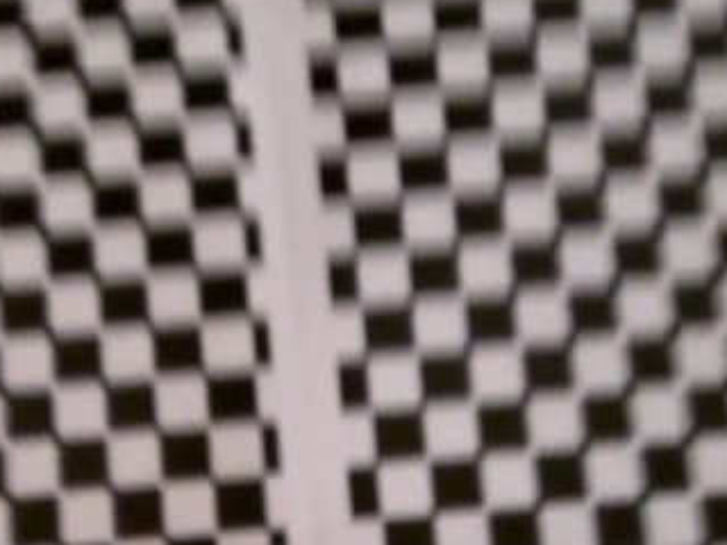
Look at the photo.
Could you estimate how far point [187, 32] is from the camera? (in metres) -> I'd say 0.112 m.
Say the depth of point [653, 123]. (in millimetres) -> Approximately 118 mm.
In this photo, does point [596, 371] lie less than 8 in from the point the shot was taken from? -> Yep.
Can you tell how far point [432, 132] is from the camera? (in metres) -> Roughly 0.114 m from the viewpoint.
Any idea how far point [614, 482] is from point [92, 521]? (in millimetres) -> Estimated: 73 mm.
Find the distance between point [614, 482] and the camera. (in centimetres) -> It's about 11.5 cm away.
